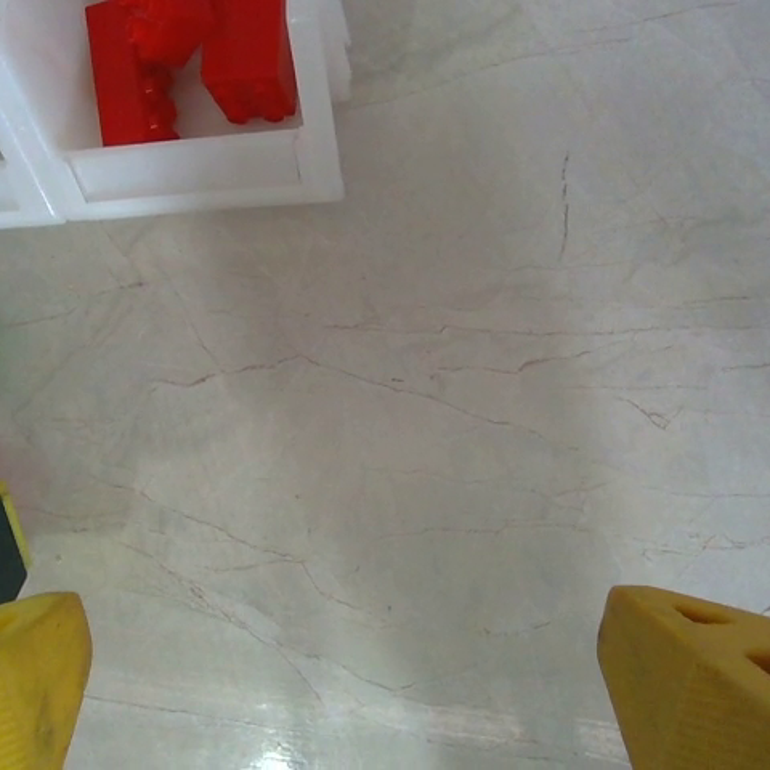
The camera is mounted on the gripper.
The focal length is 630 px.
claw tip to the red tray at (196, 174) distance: 197 mm
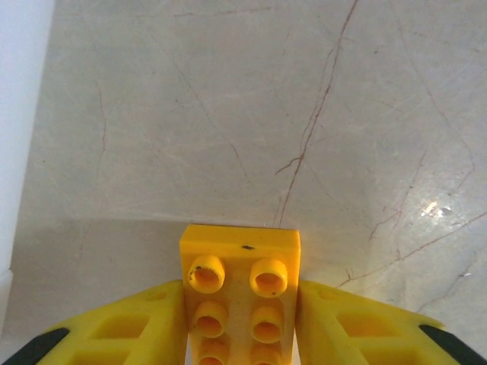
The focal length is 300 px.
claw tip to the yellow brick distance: 14 mm
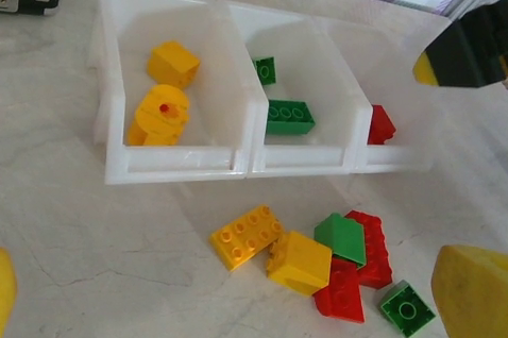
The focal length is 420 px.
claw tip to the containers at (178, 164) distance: 242 mm
